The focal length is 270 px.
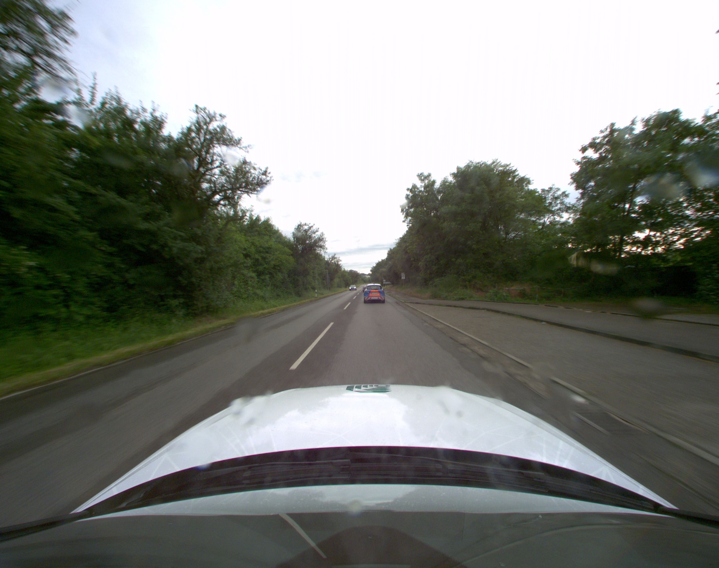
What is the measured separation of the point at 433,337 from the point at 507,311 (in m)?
5.61

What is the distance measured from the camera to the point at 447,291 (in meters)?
21.0

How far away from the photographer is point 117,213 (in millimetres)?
10083

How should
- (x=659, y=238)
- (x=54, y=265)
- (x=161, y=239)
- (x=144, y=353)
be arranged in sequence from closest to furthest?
(x=144, y=353)
(x=54, y=265)
(x=161, y=239)
(x=659, y=238)

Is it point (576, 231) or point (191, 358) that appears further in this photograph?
point (576, 231)

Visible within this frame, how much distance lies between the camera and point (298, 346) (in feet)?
22.3

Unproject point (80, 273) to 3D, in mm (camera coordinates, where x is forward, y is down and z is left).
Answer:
(9352, -292, 9868)

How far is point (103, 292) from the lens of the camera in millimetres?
10375

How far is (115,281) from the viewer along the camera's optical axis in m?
11.1

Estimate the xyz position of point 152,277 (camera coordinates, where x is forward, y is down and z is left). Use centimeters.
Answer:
(1360, -24, 1074)

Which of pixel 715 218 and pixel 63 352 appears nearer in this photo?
pixel 63 352

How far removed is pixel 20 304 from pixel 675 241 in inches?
1158

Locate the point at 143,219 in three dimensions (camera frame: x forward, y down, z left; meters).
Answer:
(12.52, -2.88, 10.29)

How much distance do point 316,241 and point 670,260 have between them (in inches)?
1172

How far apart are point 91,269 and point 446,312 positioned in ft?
46.8

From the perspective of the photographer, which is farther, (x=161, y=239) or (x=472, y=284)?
(x=472, y=284)

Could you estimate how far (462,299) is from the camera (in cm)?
1866

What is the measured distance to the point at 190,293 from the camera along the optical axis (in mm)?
13526

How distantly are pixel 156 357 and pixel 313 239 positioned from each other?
29.1 meters

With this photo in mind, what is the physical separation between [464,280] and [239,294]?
1755 centimetres

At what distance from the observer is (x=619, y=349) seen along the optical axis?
221 inches

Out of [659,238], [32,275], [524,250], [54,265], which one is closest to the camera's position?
[32,275]

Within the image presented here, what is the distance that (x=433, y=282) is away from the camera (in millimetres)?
26566
